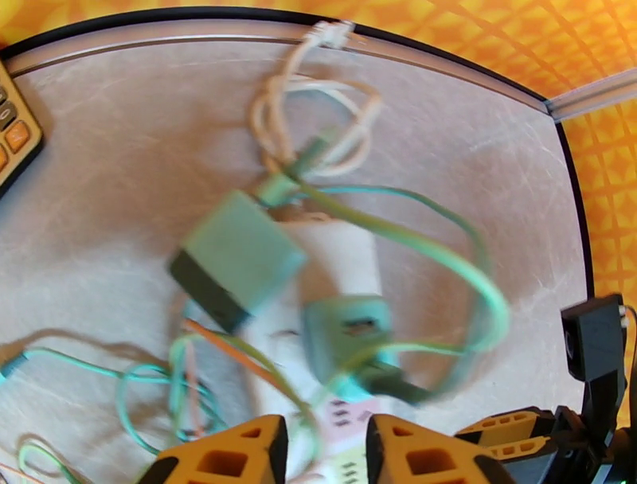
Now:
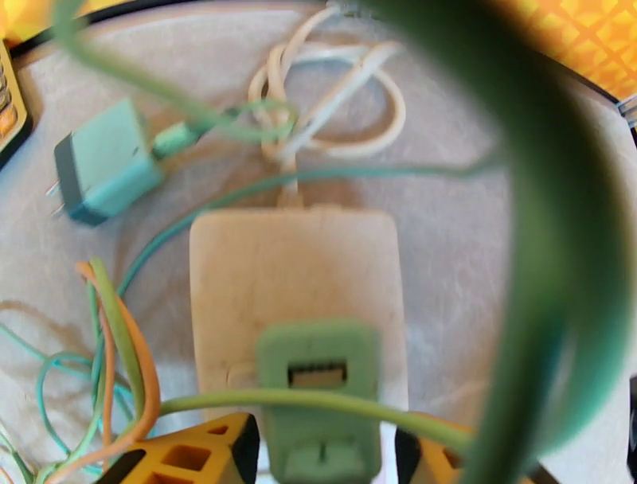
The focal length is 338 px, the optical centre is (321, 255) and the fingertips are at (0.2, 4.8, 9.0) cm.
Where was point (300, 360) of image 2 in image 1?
[348, 319]
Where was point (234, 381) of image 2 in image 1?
[281, 345]
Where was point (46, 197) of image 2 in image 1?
[72, 213]
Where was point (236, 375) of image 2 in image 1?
[280, 341]
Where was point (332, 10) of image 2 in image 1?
[312, 43]
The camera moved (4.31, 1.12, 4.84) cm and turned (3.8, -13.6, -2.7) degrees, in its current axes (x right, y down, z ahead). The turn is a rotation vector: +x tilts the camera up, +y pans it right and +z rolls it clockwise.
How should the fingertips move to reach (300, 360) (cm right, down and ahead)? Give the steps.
Match in image 1: (348, 319)
Lens distortion: small
Corrected for the turn = (348, 319) rotated by (-3.8, 13.6, 2.7) degrees = (429, 350)
Parallax in x = 429 - 300 = 129 px
Pixels from centre = 429 - 321 = 108 px
Depth = (focal length × move right - pixels from centre × move ahead) / parallax = (338 × 4.31 - 108 × 4.84) / 129 = (1456.78 - 522.72) / 129 = 934.06 / 129 = 7.2 cm
Right of the camera = (x - centre x) × depth / focal length = (300 - 321) × 7.2 / 338 = -0.4 cm
Down from the camera = (y - centre y) × depth / focal length = (360 - 255) × 7.2 / 338 = 2.2 cm
Offset = (right, down, depth) - fingertips = (-0.4, 2.2, 7.2) - (0.2, 4.8, 9.0) = (-0.6, -2.6, -1.8) cm
Between the fingers? no
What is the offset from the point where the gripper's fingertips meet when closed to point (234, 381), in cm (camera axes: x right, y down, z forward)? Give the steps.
Match in image 1: (281, 345)
Lens distortion: small
Corrected for the turn = (281, 345) rotated by (-3.8, 13.6, 2.7) degrees = (357, 369)
Parallax in x = 357 - 234 = 123 px
Pixels from centre = 357 - 321 = 36 px
Depth = (focal length × move right - pixels from centre × move ahead) / parallax = (338 × 4.31 - 36 × 4.84) / 123 = (1456.78 - 174.24) / 123 = 1282.54 / 123 = 10.4 cm
Right of the camera ≈ -2.9 cm
Down from the camera ≈ 4.2 cm
Offset = (right, down, depth) - fingertips = (-2.9, 4.2, 10.4) - (0.2, 4.8, 9.0) = (-3.1, -0.6, 1.4) cm
Between the fingers? no
